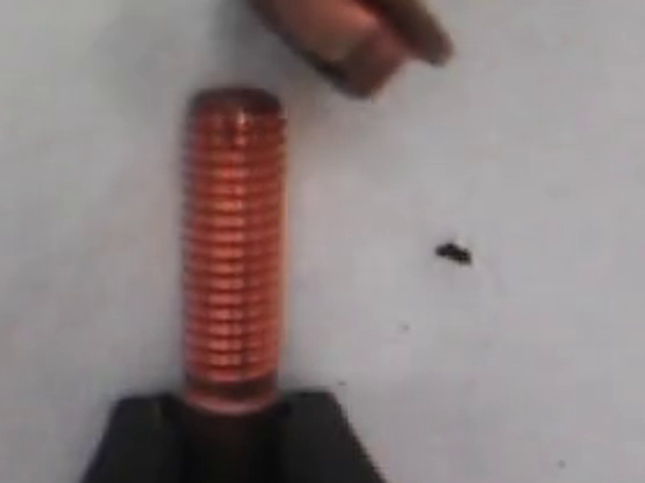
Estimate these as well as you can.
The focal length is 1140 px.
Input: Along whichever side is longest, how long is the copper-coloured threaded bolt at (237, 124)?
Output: about 3.0 cm
